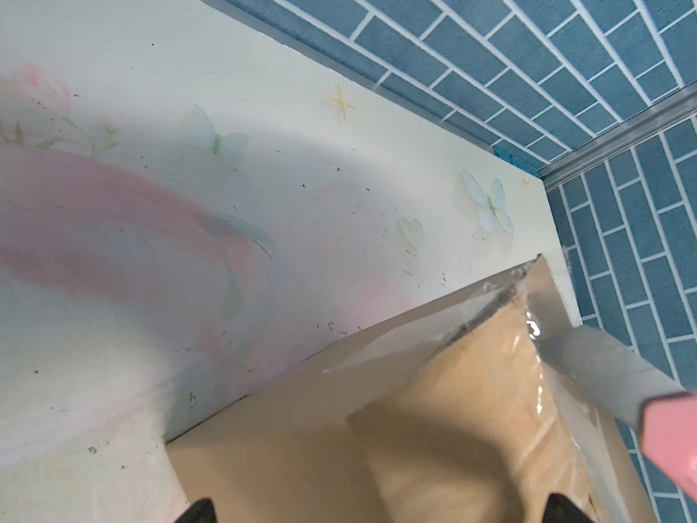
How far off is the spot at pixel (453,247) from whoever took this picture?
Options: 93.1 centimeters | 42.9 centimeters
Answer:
42.9 centimeters
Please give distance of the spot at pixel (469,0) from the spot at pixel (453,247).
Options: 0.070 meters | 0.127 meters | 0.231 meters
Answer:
0.231 meters
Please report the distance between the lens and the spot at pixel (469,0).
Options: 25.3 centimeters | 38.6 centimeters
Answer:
38.6 centimeters
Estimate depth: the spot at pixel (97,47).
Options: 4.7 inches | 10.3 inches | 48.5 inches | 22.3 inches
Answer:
10.3 inches
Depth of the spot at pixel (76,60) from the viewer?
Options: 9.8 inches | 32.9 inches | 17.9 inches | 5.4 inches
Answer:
9.8 inches
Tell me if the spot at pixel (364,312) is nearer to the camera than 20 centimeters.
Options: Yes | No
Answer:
No
